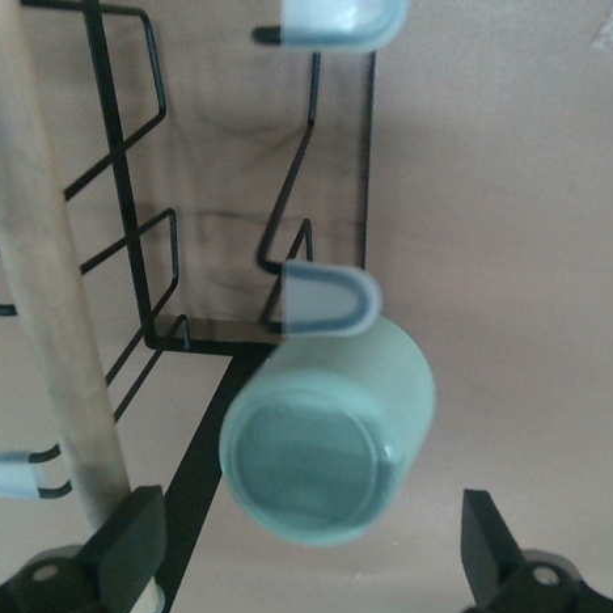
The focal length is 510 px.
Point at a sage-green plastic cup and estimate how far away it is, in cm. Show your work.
Pixel: (324, 432)
Endpoints: (259, 370), (400, 483)
Size in pixels = √((400 − 259)² + (483 − 370)²) = 181 px
True size ≈ 6.2 cm
Depth = focal length × true size / size in pixels = 510 × 6.2 / 181 = 17.5 cm
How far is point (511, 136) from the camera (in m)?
0.25
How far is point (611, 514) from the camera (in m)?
0.37
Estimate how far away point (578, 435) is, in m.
0.34
